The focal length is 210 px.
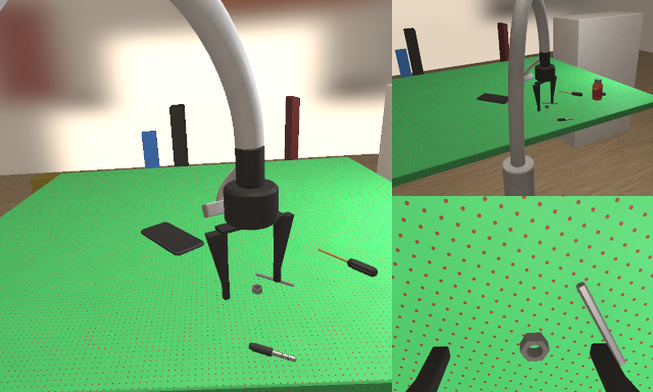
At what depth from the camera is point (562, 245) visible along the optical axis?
0.107m

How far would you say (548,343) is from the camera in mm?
138

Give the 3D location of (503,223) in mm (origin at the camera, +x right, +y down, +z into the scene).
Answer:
(-10, -36, 101)

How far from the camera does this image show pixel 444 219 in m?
0.100

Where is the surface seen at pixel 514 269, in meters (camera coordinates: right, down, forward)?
(-0.005, -0.014, 0.113)

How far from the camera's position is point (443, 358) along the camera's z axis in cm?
11.9

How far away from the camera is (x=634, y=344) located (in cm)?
14.0

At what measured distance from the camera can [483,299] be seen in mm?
121

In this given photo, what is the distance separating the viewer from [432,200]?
95 mm

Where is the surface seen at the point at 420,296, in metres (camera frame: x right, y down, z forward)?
(-0.059, 0.001, 0.119)

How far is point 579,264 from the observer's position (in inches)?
4.43

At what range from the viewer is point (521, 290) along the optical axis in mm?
119
